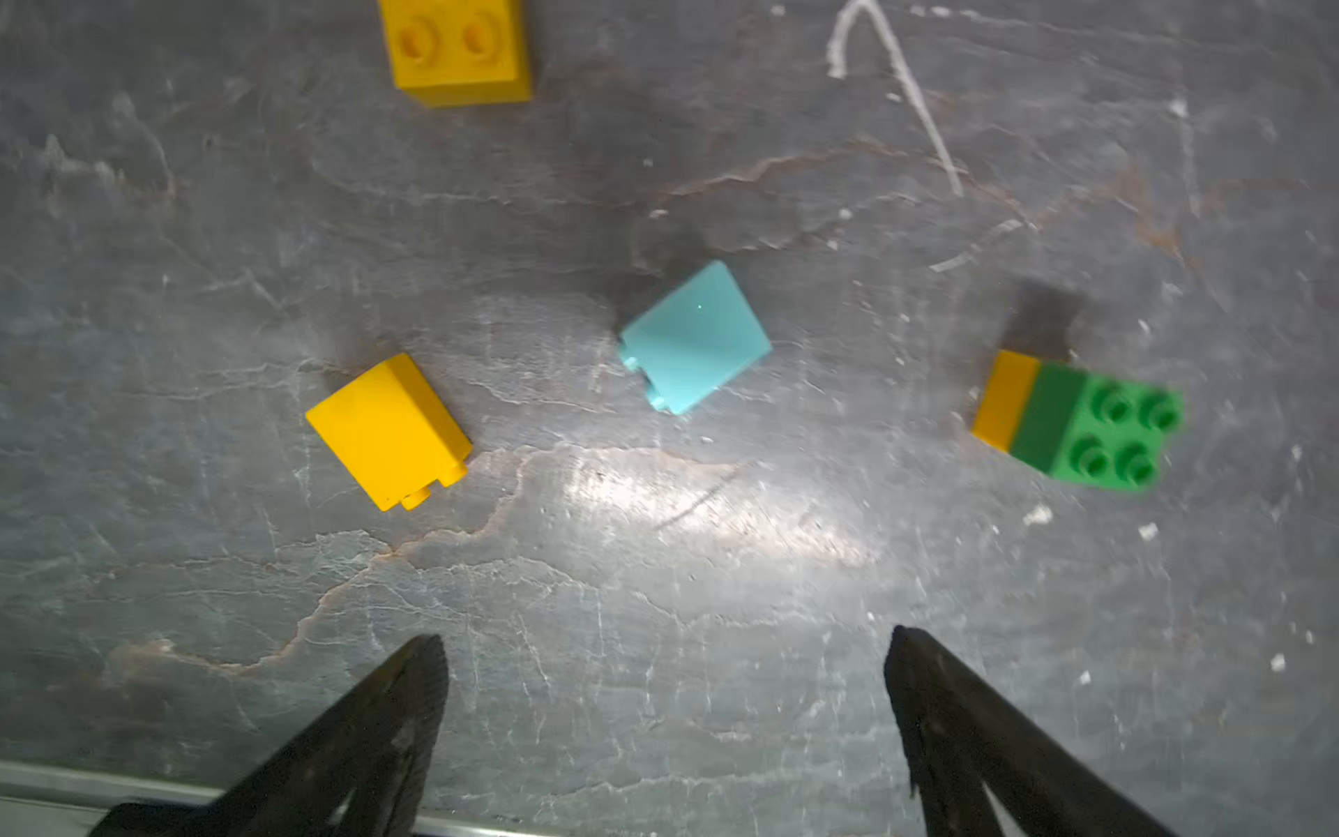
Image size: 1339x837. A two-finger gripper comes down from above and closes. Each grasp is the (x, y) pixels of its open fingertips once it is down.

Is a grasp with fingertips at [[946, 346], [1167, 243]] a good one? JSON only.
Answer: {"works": false, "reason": "slips"}

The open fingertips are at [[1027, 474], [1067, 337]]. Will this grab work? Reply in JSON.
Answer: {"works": true}

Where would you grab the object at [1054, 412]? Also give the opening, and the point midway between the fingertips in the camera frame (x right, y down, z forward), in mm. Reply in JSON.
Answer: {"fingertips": [[978, 513], [1112, 294]], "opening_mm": 82, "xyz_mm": [133, 3, 167]}

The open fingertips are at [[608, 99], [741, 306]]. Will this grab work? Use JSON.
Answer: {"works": false, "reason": "finger_hits_object"}

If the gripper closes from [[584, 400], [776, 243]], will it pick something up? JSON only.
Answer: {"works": true}

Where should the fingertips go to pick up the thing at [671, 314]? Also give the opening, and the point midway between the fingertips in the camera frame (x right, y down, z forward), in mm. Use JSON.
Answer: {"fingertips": [[642, 266], [729, 405]], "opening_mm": 54, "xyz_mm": [6, -20, 161]}

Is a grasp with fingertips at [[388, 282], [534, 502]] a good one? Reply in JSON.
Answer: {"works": false, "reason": "slips"}

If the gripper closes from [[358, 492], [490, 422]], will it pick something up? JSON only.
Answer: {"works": true}

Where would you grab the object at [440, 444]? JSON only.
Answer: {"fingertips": [[342, 472], [470, 392]]}

